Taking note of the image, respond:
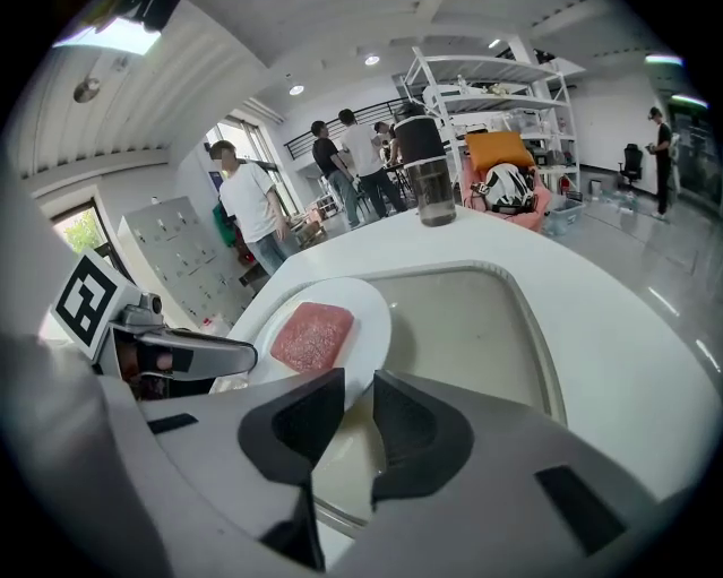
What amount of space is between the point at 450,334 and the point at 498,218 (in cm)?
29.4

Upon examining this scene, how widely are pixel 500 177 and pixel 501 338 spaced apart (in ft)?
4.851

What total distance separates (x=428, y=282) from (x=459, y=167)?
5.335 ft

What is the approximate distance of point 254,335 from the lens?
0.249m

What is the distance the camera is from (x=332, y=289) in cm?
17.7

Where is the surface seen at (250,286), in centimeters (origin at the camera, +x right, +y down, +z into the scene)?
(-180.9, -3.6, 252.1)

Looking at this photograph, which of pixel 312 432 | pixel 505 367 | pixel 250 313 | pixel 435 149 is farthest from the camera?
pixel 250 313

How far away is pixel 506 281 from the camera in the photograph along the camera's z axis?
0.486ft

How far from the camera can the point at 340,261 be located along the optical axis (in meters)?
0.378

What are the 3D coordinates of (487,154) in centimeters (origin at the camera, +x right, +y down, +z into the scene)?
(97.4, -104.3, 94.6)

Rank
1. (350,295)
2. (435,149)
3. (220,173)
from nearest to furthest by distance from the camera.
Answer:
(350,295), (435,149), (220,173)

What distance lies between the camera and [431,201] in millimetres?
314

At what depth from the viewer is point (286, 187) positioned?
200.81 inches

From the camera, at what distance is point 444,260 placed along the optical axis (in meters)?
0.230

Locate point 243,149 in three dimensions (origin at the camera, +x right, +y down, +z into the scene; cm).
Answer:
(-328.5, -389.2, 343.3)

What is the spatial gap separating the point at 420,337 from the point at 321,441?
0.110 meters

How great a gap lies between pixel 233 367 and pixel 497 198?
153.3 centimetres

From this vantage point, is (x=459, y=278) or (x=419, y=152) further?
(x=419, y=152)

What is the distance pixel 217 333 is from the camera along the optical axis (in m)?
1.374

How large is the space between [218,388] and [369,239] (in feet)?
1.408

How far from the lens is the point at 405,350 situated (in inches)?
5.57

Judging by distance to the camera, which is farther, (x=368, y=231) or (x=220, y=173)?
(x=220, y=173)

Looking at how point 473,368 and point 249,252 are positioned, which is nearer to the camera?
point 473,368
